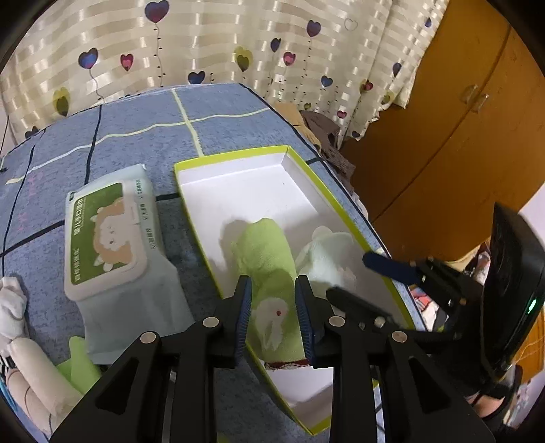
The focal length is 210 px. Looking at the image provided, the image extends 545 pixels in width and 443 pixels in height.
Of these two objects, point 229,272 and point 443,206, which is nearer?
point 229,272

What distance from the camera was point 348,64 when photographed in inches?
21.06

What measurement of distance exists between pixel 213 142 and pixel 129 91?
32.4 centimetres

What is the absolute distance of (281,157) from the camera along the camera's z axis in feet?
0.90

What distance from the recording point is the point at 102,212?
0.370ft

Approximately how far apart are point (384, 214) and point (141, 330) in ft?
3.42

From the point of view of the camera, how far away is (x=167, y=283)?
11.1 cm

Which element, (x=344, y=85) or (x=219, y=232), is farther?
(x=344, y=85)

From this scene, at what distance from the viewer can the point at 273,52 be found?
0.41 m

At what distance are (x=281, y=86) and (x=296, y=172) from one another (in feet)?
1.67

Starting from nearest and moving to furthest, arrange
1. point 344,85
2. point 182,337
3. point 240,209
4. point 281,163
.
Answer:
1. point 182,337
2. point 240,209
3. point 281,163
4. point 344,85

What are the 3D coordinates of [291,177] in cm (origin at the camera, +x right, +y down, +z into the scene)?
(2.7, -6.9, 27.4)

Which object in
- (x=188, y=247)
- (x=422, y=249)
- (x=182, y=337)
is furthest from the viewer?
(x=422, y=249)

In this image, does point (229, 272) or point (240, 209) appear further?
point (240, 209)

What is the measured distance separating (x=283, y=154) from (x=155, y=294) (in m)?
0.23

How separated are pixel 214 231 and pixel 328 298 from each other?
124mm

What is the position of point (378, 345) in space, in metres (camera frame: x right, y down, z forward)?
(0.042, 0.046, 0.065)

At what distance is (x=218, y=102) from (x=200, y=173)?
226mm

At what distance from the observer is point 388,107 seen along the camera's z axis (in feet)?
2.27

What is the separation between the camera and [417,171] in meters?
0.70

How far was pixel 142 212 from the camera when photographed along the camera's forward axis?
12.7 centimetres

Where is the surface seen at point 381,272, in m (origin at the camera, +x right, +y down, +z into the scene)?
(0.103, 0.040, 0.173)

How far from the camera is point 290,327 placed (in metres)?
0.12
